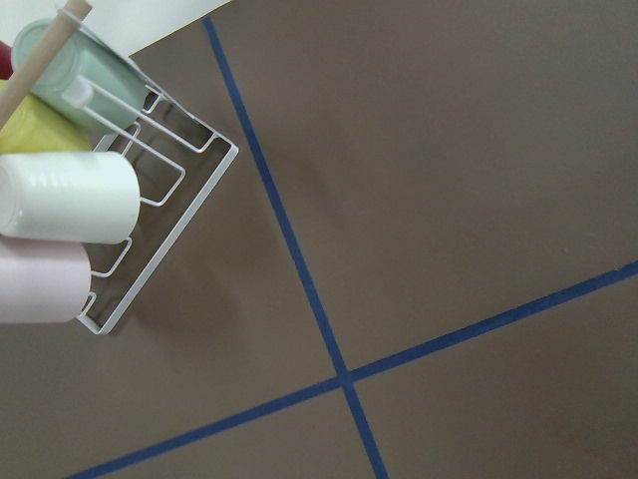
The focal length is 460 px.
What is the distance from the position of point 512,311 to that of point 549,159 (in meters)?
0.131

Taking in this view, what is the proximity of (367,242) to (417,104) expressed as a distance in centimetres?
13.4

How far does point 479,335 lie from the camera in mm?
376

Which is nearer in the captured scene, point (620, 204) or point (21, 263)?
point (21, 263)

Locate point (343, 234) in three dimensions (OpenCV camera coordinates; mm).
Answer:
(21, -7, 416)

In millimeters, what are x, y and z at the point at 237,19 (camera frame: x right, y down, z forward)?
(-84, -230, 478)

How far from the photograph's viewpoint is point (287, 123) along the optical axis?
446mm

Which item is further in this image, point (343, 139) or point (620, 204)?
point (343, 139)

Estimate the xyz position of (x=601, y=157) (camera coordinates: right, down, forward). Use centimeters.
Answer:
(23.0, -6.9, 37.7)

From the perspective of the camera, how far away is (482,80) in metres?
0.410

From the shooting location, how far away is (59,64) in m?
0.317

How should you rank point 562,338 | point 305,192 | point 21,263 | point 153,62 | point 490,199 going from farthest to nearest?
point 153,62
point 305,192
point 490,199
point 562,338
point 21,263

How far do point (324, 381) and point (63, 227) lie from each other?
23.8cm

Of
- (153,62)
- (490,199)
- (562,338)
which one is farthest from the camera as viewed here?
(153,62)

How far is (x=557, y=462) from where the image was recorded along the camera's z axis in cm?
34.9

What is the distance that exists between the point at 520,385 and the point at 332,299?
0.165 m

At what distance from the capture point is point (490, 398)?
36.7 cm

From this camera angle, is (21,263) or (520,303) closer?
(21,263)

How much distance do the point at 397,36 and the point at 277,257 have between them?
0.236 meters

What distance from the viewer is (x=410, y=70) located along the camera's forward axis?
0.427 meters

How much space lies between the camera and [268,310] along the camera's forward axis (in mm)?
420

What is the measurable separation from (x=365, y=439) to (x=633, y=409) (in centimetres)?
20.4

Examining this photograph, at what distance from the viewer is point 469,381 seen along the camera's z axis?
373 mm
